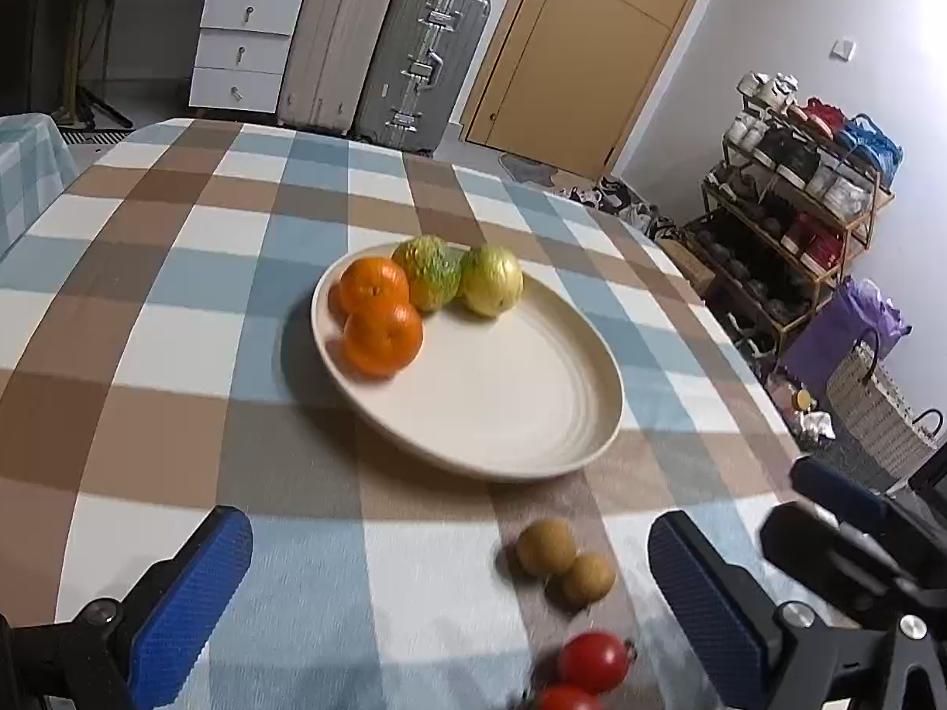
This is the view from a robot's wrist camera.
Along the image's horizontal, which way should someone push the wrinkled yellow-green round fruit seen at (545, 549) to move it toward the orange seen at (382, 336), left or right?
left
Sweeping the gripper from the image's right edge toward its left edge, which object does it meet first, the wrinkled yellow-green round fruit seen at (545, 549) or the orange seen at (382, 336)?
the wrinkled yellow-green round fruit
